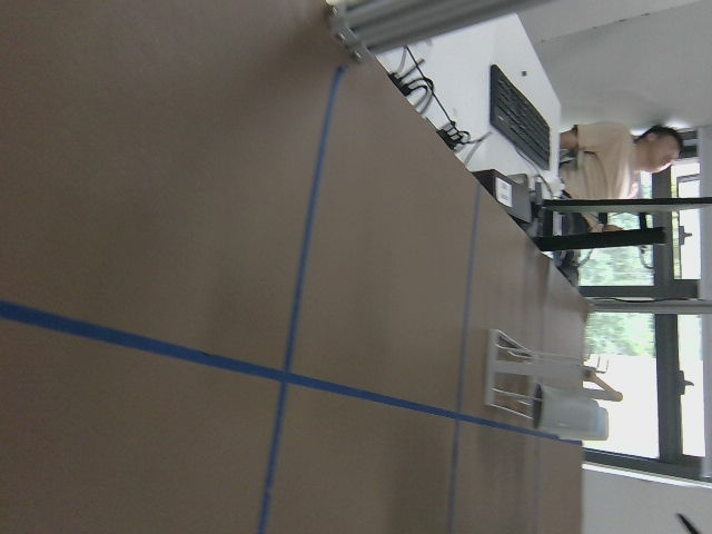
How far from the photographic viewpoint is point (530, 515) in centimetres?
106.3

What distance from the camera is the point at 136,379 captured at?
0.397 meters

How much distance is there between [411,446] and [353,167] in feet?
1.292

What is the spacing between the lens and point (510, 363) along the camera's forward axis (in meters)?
0.963

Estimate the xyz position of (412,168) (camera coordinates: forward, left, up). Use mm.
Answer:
(739, -79, 145)

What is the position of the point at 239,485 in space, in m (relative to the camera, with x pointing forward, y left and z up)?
(0.477, 0.108, -0.199)

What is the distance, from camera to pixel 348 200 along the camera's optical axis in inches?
24.38

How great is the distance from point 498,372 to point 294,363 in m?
0.528

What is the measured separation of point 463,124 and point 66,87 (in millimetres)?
922

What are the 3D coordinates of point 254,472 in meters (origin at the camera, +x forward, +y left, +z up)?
(0.491, 0.097, -0.192)

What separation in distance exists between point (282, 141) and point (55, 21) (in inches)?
8.89

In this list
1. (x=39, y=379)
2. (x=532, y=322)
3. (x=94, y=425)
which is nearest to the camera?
(x=39, y=379)

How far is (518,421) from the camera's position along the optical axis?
3.419 ft

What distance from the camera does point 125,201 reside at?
39.3cm

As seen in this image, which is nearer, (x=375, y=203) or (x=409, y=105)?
(x=375, y=203)

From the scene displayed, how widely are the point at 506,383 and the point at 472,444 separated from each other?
0.498 ft

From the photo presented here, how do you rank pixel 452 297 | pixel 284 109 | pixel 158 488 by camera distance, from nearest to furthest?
1. pixel 158 488
2. pixel 284 109
3. pixel 452 297

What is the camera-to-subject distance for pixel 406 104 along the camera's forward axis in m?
0.733

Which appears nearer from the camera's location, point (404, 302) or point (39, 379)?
point (39, 379)

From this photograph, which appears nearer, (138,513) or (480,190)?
(138,513)

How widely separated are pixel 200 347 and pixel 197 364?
0.047 feet

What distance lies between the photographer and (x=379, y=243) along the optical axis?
673mm

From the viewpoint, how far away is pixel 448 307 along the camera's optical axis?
2.715 feet
